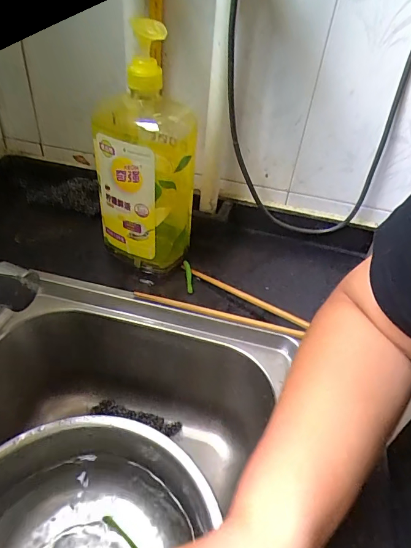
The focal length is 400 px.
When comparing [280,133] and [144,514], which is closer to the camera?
[144,514]

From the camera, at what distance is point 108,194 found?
481mm

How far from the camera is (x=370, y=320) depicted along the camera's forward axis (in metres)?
0.30

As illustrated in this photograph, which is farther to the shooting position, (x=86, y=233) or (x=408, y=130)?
(x=86, y=233)

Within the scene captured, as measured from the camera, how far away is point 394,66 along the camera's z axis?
46.7 cm

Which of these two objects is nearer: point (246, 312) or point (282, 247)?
point (246, 312)

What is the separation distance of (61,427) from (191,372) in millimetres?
166

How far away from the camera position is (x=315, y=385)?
26.2 cm

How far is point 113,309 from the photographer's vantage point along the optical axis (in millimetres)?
487

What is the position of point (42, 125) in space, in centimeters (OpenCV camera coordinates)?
(-25.5, -23.2, 62.2)

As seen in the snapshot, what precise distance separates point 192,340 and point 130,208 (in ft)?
0.58

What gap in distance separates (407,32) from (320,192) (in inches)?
8.41

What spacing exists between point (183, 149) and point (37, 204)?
0.30m

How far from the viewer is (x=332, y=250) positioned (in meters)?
0.59

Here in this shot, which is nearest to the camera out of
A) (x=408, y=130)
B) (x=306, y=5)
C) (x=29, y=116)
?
(x=306, y=5)

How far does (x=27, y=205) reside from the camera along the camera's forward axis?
0.61m

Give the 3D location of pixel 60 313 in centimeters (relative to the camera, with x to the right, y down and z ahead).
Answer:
(-17.8, 4.9, 48.9)

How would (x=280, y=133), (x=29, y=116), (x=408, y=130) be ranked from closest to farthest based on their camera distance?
1. (x=408, y=130)
2. (x=280, y=133)
3. (x=29, y=116)

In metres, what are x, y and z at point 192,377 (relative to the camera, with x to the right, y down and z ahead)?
(-0.017, 0.137, 0.524)

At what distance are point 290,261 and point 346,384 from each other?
1.134ft

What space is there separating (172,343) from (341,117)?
35.8 centimetres

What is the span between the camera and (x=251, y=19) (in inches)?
15.83

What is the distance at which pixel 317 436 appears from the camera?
235 mm
